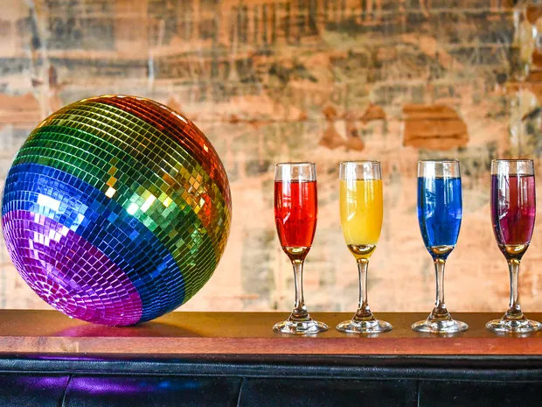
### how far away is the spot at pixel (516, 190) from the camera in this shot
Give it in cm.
Approximately 151.5 cm.

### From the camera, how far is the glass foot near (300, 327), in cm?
Roughly 156.3 cm from the viewpoint.

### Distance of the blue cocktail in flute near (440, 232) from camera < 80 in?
yes

